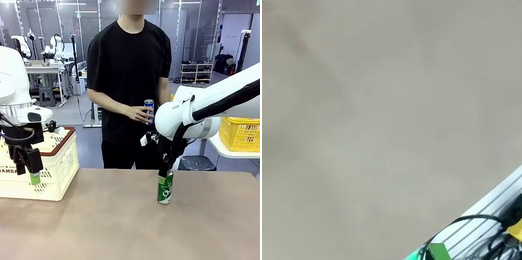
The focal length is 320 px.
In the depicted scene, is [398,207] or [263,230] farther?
[398,207]

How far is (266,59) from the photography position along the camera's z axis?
28.2 cm

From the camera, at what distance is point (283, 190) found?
13.06 inches

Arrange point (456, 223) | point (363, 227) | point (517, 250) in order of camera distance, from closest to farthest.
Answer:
point (363, 227), point (456, 223), point (517, 250)

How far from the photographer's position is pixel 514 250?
2.131ft

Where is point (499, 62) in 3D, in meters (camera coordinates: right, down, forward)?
(0.123, -0.077, 0.351)

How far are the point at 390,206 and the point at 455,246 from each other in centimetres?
31.0

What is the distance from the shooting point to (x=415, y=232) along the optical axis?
40.2 centimetres

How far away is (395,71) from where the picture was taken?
1.055ft

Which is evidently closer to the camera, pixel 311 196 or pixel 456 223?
pixel 311 196

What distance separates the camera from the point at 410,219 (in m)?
0.392

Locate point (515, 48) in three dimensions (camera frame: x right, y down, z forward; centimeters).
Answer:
(14.4, -9.5, 35.0)

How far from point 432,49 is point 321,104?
12.6 centimetres

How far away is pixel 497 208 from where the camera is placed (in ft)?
2.024

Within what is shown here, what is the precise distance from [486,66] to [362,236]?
0.248m

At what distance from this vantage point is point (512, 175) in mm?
599

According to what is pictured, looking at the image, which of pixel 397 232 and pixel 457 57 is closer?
pixel 457 57

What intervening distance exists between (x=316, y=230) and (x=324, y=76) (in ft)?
0.598

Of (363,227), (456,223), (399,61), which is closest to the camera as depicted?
(399,61)

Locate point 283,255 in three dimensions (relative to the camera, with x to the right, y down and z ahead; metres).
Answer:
(-0.131, 0.155, 0.361)

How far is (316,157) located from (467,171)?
0.183 metres

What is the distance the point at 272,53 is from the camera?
11.07 inches

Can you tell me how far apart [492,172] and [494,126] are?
0.061 meters
